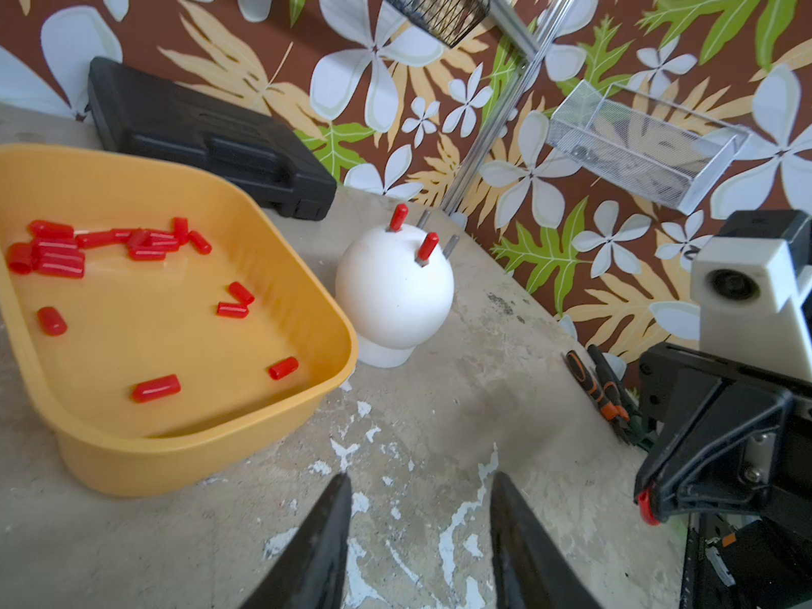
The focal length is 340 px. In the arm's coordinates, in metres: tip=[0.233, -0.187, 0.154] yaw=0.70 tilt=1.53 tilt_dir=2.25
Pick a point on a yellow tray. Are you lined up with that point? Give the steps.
Yellow tray: at (148, 331)
Spot straight below the gripper: below the picture
Offset right in the picture ≈ -0.150 m
Offset up in the picture ≈ 0.142 m
Picture right, in the arm's axes = (cos(yaw), sin(yaw)) = (cos(0.70), sin(0.70)) = (0.765, 0.644)
Picture up, in the arm's axes = (-sin(yaw), cos(yaw)) = (-0.644, 0.765)
Move = offset right × picture right + offset up × picture up = -0.150 × (0.765, 0.644) + 0.142 × (-0.644, 0.765) = (-0.206, 0.012) m
Target = tip + move = (0.233, -0.187) + (-0.206, 0.012) = (0.027, -0.175) m
Distance to move = √((-0.206)² + 0.012²) = 0.206 m
Lined up (within 0.02 m)? 0.206 ≥ 0.02, so no
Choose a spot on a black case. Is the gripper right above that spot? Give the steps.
Black case: at (155, 119)
Spot straight below the gripper: below the picture
Offset right in the picture ≈ -0.268 m
Offset up in the picture ≈ 0.318 m
Picture right, in the arm's axes = (cos(yaw), sin(yaw)) = (cos(0.70), sin(0.70)) = (0.765, 0.644)
Picture up, in the arm's axes = (-sin(yaw), cos(yaw)) = (-0.644, 0.765)
Move = offset right × picture right + offset up × picture up = -0.268 × (0.765, 0.644) + 0.318 × (-0.644, 0.765) = (-0.410, 0.071) m
Target = tip + move = (0.233, -0.187) + (-0.410, 0.071) = (-0.177, -0.116) m
Distance to move = √((-0.410)² + 0.071²) = 0.416 m
Lined up (within 0.02 m)? 0.416 ≥ 0.02, so no
